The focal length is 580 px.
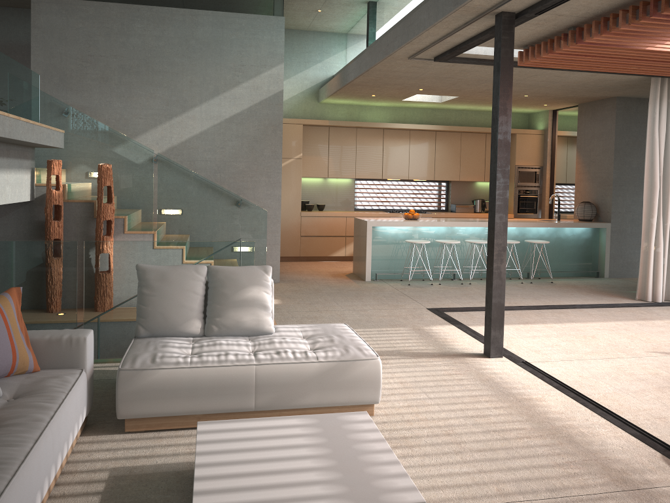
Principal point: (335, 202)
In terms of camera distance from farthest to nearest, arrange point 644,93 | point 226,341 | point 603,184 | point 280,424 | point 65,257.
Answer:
point 603,184, point 644,93, point 65,257, point 226,341, point 280,424

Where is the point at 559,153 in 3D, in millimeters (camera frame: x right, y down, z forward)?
(4551, -998, 11709)

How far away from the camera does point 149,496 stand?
8.92 ft

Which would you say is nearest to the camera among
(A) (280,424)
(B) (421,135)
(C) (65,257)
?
(A) (280,424)

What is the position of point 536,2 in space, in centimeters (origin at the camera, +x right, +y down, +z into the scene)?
(160, -159, 460)

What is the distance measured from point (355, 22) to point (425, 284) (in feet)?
15.9

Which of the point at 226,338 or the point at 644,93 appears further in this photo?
the point at 644,93

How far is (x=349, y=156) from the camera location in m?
10.8

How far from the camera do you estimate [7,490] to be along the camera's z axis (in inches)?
80.5

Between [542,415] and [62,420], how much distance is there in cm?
286

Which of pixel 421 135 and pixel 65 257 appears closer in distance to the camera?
pixel 65 257

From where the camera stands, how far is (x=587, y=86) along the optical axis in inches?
334

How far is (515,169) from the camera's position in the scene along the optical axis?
1128cm

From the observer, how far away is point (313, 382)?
353 cm

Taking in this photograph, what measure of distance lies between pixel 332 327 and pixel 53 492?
2121 mm

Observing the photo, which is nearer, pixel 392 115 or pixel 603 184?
pixel 603 184

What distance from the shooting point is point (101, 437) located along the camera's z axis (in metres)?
3.32

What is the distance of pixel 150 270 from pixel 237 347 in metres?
0.84

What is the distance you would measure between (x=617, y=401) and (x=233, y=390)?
107 inches

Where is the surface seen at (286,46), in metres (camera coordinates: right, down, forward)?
(-0.92, -2.93, 10.86)

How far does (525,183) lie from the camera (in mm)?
11335

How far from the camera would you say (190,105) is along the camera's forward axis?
798 centimetres

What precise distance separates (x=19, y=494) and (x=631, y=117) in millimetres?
9763
